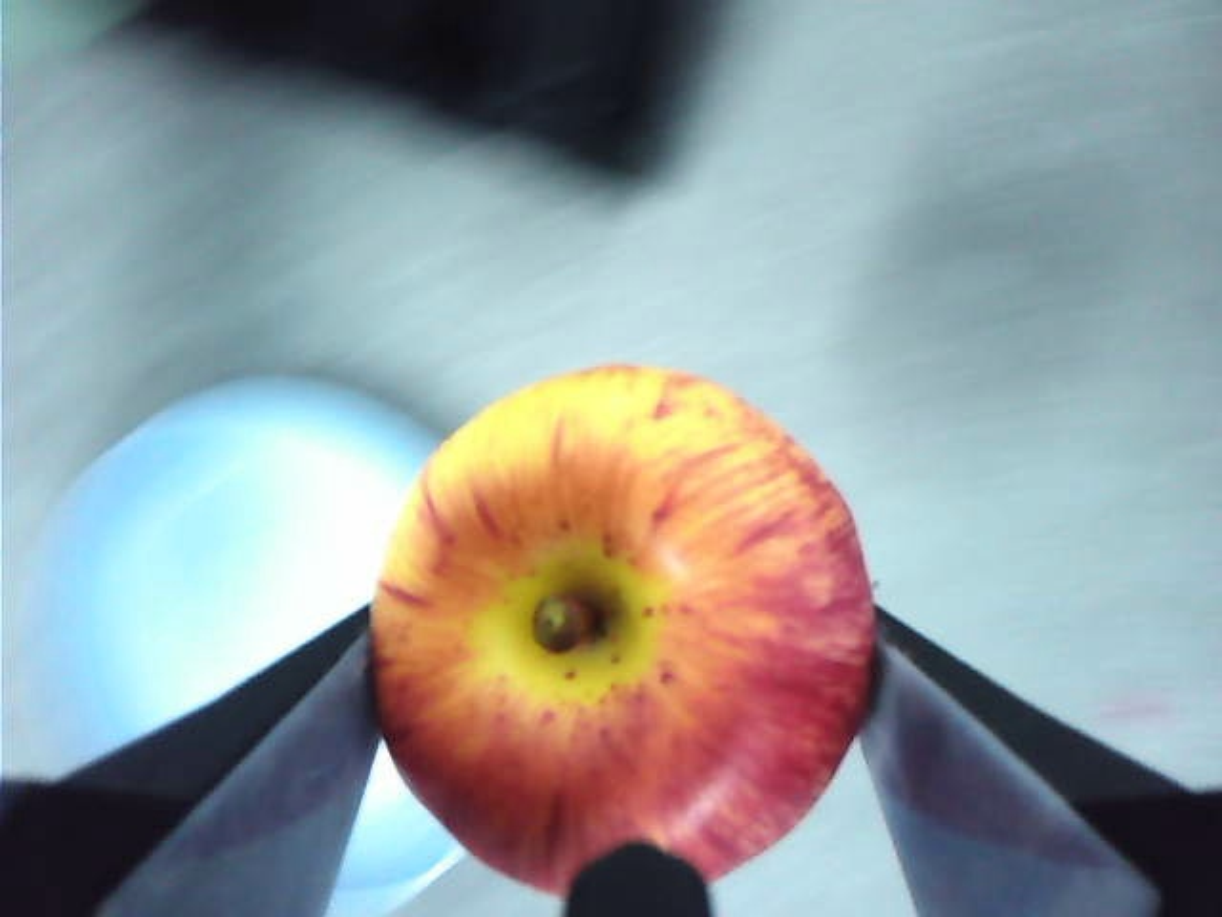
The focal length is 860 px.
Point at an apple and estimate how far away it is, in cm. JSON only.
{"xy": [625, 610], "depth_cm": 10.5}
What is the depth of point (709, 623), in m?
0.10
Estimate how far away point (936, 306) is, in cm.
27.1
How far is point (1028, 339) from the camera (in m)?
0.27
